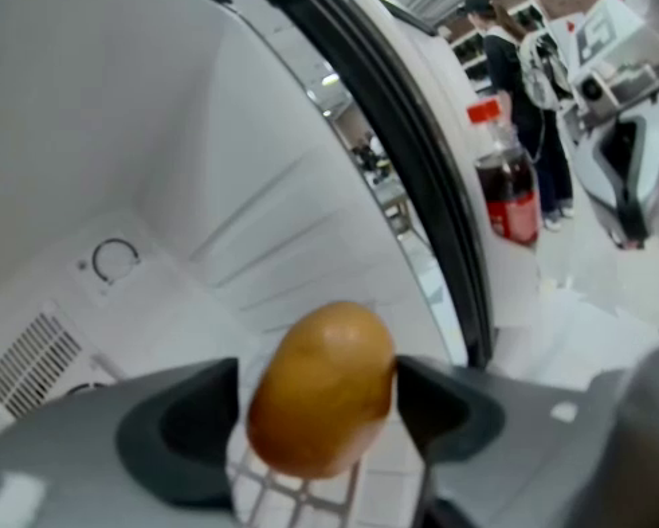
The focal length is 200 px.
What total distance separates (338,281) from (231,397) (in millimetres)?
114

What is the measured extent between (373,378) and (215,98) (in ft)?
0.58

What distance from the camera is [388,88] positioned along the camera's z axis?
0.09 metres

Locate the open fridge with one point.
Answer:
[87,116]

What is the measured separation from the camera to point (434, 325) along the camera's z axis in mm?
180

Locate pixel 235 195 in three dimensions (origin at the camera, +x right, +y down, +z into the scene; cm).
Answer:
(-6.8, -5.0, 13.5)

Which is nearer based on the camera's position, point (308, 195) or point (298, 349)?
point (298, 349)

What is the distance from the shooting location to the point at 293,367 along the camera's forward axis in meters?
0.07

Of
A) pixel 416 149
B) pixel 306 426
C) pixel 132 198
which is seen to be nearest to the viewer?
pixel 306 426

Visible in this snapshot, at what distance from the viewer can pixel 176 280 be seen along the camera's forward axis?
18.2 cm

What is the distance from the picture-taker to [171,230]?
16.5 centimetres

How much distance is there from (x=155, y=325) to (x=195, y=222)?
10.8cm

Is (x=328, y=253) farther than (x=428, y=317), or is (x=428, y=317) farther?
(x=428, y=317)

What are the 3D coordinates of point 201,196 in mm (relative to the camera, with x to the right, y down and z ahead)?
(-101, -53, 139)

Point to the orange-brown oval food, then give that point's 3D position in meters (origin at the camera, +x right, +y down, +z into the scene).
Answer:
(321, 386), at (-0.003, 0.044, 0.067)

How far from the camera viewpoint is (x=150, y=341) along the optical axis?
0.468ft

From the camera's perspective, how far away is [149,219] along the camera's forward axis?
6.32 inches

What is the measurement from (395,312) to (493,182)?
0.466ft

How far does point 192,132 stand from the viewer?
0.360 ft
